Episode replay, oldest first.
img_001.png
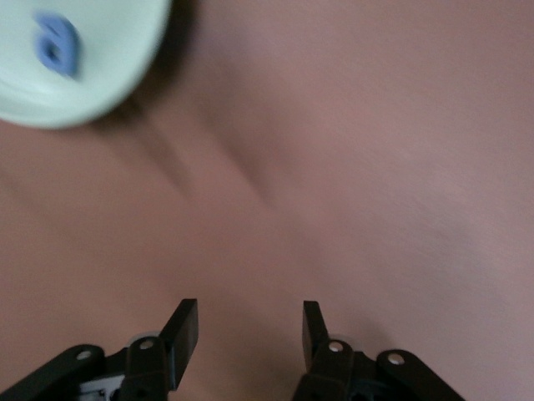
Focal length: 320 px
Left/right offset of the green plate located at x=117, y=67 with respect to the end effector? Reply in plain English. Taken left-right from the claw, the green plate located at x=117, y=67 is located 8.3 centimetres left.
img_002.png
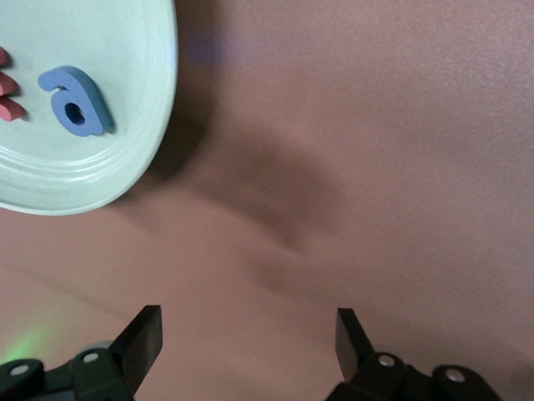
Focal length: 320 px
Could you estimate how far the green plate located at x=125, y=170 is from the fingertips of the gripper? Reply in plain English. The green plate located at x=125, y=170 sits 10.0 centimetres from the gripper's fingertips.
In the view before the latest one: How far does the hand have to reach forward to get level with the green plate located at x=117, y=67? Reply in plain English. Depth-wise, along the approach, the green plate located at x=117, y=67 lies in front of the fingers by 4.5 centimetres.
